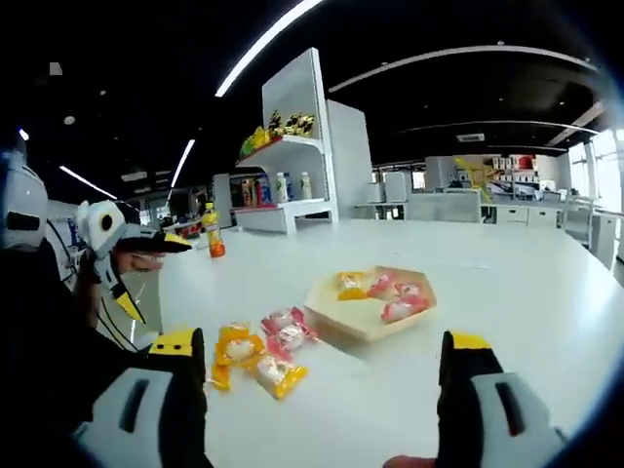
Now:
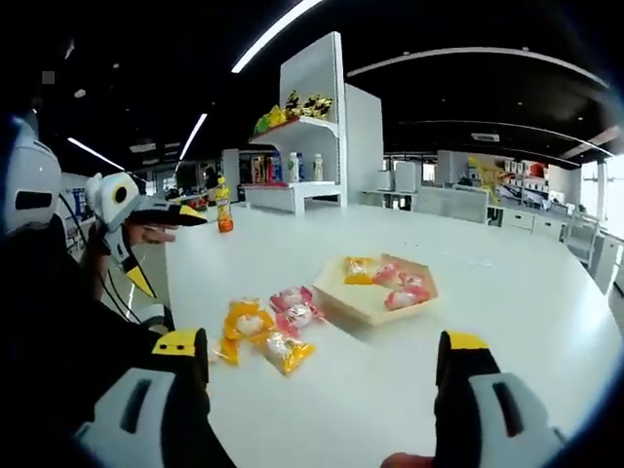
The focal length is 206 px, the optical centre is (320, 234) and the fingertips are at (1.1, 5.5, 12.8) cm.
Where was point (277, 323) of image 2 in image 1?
[268, 346]
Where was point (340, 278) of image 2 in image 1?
[333, 295]
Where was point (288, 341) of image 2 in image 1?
[280, 365]
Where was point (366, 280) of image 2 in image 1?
[360, 294]
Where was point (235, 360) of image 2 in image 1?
[227, 386]
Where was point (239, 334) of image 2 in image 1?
[229, 360]
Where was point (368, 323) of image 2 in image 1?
[364, 339]
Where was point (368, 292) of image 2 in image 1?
[362, 306]
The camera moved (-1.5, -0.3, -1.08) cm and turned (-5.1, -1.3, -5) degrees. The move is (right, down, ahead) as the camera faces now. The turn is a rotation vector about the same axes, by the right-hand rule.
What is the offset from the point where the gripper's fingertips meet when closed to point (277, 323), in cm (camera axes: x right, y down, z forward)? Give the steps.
Match in image 1: (268, 346)
Lens distortion: too large to triangulate
Depth ≈ 25.2 cm
Right of the camera ≈ -5.8 cm
Down from the camera ≈ 11.8 cm
From the fingertips = (right, down, depth) - fingertips = (-5.8, 11.8, 25.2) - (1.1, 5.5, 12.8) = (-6.9, 6.3, 12.4) cm
Between the fingers? no
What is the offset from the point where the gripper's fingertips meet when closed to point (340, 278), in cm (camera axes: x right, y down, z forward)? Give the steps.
Match in image 1: (333, 295)
Lens distortion: small
With the camera's turn undone = (333, 295) rotated by (5.1, 1.3, 5) degrees = (333, 277)
Parallax in x = 333 - 340 = -7 px, too small to triangulate
Depth ≈ 38.1 cm
Right of the camera = (x - centre x) × depth / focal length = (340 - 320) × 38.1 / 206 = 3.7 cm
Down from the camera = (y - centre y) × depth / focal length = (278 - 234) × 38.1 / 206 = 8.1 cm
From the fingertips = (right, down, depth) - fingertips = (3.7, 8.1, 38.1) - (1.1, 5.5, 12.8) = (2.6, 2.6, 25.3) cm
Between the fingers? no
